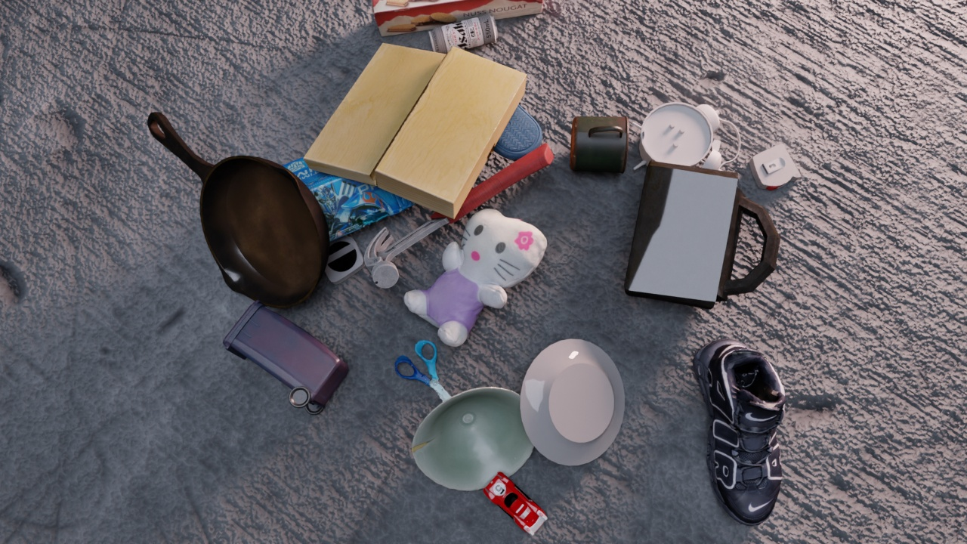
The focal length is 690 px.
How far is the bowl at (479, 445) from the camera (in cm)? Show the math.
Opposite edges: (411, 446), (533, 446)
Actual size ~ 16.9 cm
Size in pixels = 533 - 411 = 122 px
Distance from the camera = focal length * actual size / size in pixels = 690 * 16.9 / 122 = 95.6 cm
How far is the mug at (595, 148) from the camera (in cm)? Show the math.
Opposite edges: (570, 144), (628, 144)
Actual size ~ 8.5 cm
Size in pixels = 628 - 570 = 58 px
Distance from the camera = focal length * actual size / size in pixels = 690 * 8.5 / 58 = 101.1 cm
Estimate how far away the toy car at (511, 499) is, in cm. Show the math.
Opposite edges: (489, 481), (540, 527)
Actual size ~ 9.4 cm
Size in pixels = sqrt((540 - 489)**2 + (527 - 481)**2) = 69 px
Distance from the camera = focal length * actual size / size in pixels = 690 * 9.4 / 69 = 94.0 cm
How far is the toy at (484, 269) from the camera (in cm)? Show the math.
Opposite edges: (536, 227), (439, 339)
Actual size ~ 21.5 cm
Size in pixels = sqrt((536 - 439)**2 + (339 - 227)**2) = 148 px
Distance from the camera = focal length * actual size / size in pixels = 690 * 21.5 / 148 = 100.2 cm
